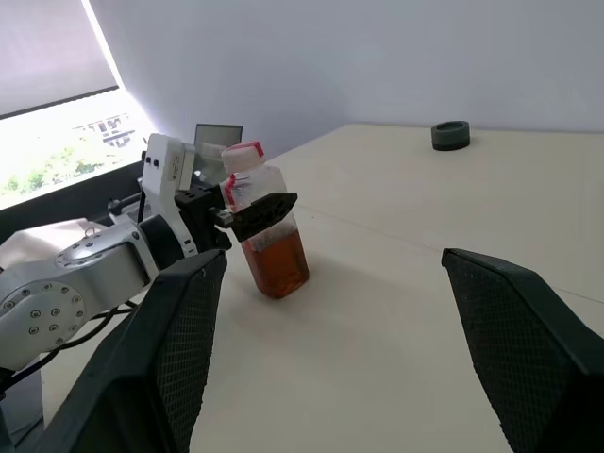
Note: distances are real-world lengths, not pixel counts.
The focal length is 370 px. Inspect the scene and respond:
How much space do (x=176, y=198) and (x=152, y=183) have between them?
0.071ft

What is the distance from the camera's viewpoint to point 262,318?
373mm

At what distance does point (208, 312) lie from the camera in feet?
0.275

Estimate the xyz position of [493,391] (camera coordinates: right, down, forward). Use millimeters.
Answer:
(42, 35, 78)

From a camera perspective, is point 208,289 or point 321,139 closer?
point 208,289

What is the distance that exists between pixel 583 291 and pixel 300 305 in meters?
0.244

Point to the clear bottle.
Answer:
(266,226)

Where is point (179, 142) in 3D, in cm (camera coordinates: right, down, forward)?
(-9.3, -6.7, 29.2)

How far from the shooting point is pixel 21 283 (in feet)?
0.828

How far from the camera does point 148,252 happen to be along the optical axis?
30.1 centimetres

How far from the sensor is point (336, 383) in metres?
0.283

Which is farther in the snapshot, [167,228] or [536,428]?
[167,228]

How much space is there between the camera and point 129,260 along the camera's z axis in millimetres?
294

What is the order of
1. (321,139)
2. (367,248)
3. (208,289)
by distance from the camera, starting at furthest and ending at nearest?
(321,139) > (367,248) > (208,289)

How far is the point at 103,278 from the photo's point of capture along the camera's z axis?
279 mm

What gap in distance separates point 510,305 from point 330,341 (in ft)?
0.875

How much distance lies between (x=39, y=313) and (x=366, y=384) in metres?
0.241

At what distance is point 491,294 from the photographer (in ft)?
0.257
